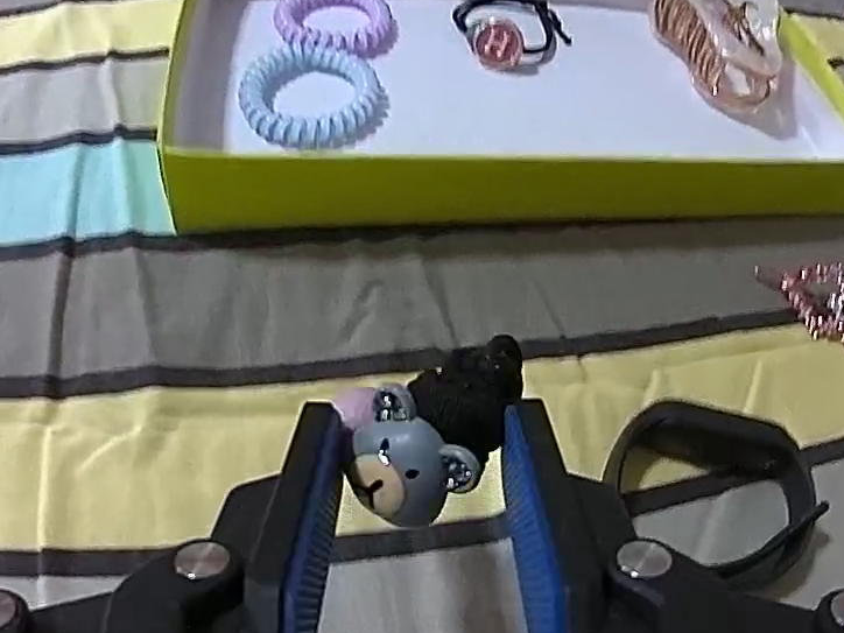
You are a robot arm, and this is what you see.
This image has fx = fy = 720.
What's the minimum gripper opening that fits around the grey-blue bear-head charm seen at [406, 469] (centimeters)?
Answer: Roughly 1.8 centimeters
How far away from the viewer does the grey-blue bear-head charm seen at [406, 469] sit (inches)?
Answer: Roughly 4.3 inches
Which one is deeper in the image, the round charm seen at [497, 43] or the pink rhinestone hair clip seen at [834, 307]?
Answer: The round charm
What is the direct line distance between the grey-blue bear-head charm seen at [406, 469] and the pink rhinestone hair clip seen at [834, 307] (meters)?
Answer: Roughly 0.187 meters
